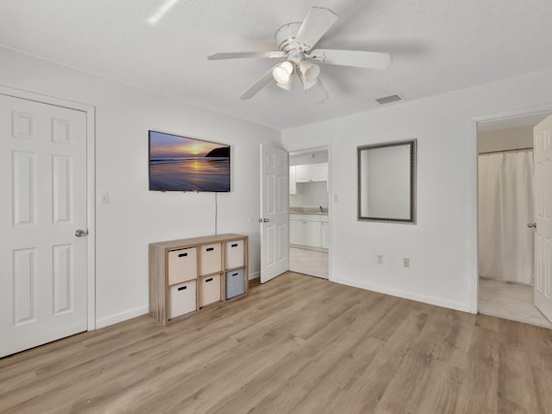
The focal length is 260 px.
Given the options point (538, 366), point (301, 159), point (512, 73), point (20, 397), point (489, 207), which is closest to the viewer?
point (20, 397)

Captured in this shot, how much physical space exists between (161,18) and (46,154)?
1.52 metres

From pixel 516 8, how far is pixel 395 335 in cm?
255

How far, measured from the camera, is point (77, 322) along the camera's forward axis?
7.74ft

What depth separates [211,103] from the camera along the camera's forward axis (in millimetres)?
3263

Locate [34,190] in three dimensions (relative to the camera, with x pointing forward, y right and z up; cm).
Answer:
(212, -203, 14)

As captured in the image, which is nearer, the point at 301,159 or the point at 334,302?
the point at 334,302

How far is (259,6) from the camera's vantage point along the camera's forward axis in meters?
1.62

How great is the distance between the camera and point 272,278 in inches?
162

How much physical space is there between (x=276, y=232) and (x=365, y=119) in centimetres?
208

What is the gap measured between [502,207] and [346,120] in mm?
2632

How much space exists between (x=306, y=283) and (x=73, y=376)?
2.83m

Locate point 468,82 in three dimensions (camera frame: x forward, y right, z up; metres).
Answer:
(2.83, 1.97, 1.28)

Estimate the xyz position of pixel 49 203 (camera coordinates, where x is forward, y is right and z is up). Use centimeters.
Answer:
(220, -197, 3)

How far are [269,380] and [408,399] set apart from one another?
0.88 metres

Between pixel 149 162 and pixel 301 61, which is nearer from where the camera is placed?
pixel 301 61

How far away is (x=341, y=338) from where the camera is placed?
7.84 ft

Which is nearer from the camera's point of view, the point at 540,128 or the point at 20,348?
the point at 20,348

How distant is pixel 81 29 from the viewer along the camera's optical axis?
1.81 m

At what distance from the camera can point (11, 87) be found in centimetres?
200

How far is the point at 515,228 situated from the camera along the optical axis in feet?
13.0

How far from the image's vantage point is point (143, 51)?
82.8 inches

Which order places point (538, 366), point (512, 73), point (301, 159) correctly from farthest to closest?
point (301, 159) > point (512, 73) > point (538, 366)
